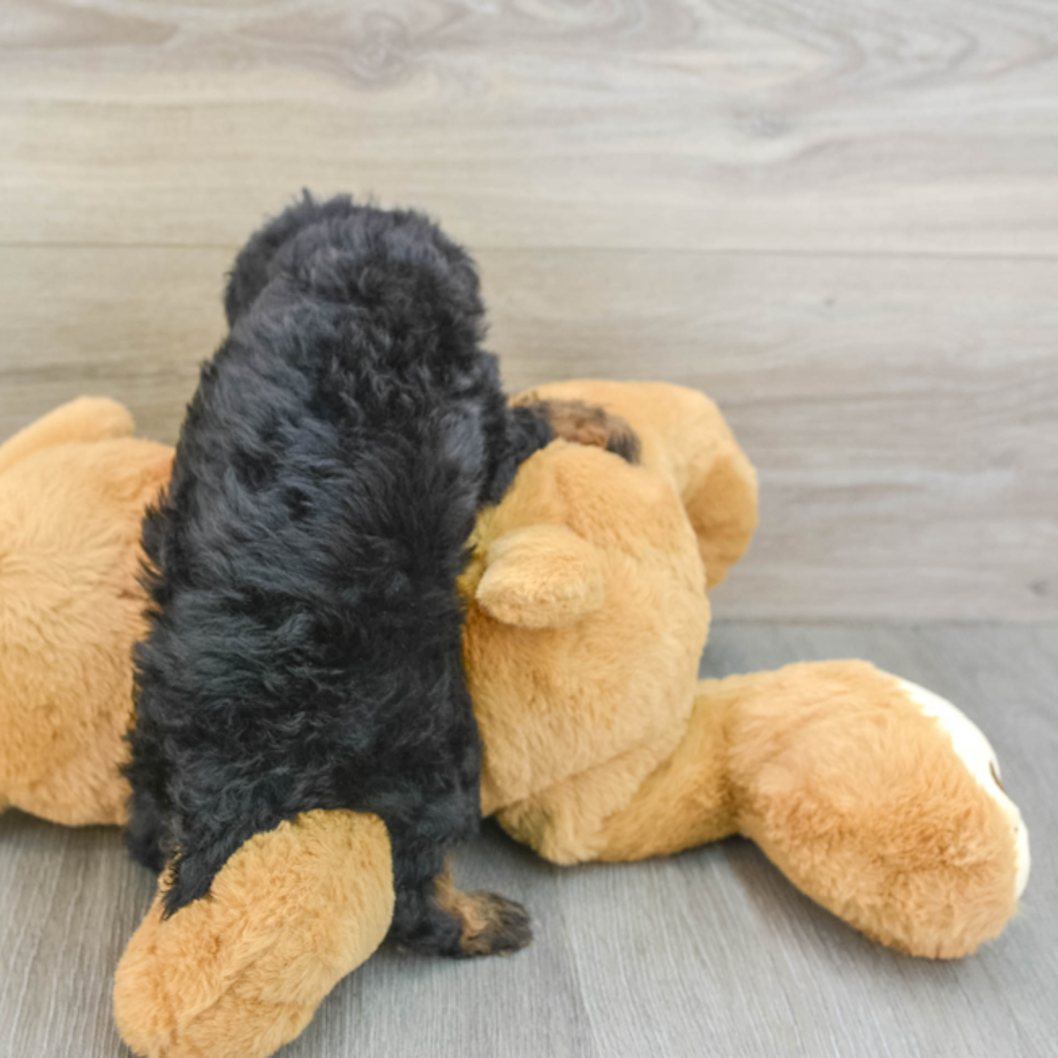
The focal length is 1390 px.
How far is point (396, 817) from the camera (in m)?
0.565
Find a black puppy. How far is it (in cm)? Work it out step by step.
Location: (329, 564)
Edges: (355, 208), (394, 934)
Span in the image = √((394 - 355)² + (934 - 208)²) = 727 px
True span ≈ 29.0 cm
Distance = focal length × true span / span in the image = 1390 × 29.0 / 727 = 55.4 cm
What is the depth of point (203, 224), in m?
0.773
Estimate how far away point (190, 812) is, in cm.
54.9
